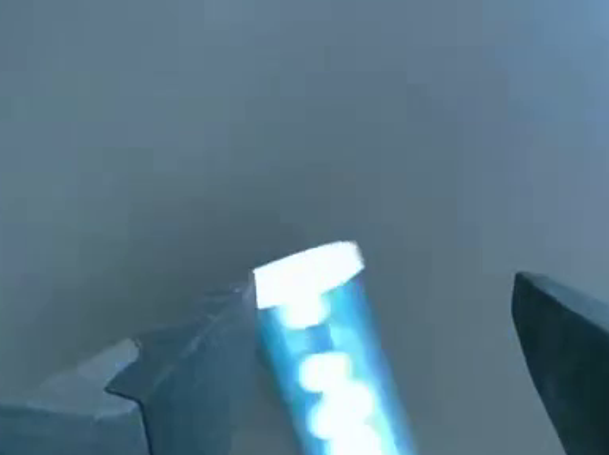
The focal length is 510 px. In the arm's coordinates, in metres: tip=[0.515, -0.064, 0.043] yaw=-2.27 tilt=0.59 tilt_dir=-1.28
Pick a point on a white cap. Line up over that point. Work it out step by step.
White cap: pixel (310, 270)
Going straight down, the gripper lands at: (348, 295)
Error right in the picture ≈ -0.010 m
Error up in the picture ≈ 0.006 m
Picture right, in the arm's axes = (cos(yaw), sin(yaw)) = (cos(-2.27), sin(-2.27)) = (-0.644, -0.765)
Picture up, in the arm's axes = (-sin(yaw), cos(yaw)) = (0.765, -0.644)
Move = error right · picture right + error up · picture up = -0.010 · (-0.644, -0.765) + 0.006 · (0.765, -0.644) = (0.011, 0.004) m
Goal = tip + move = (0.515, -0.064) + (0.011, 0.004) = (0.526, -0.060) m
Length of the move = √(0.011² + 0.004²) = 0.012 m
Lined up before moving (within 0.02 m)? 0.012 < 0.02, so yes
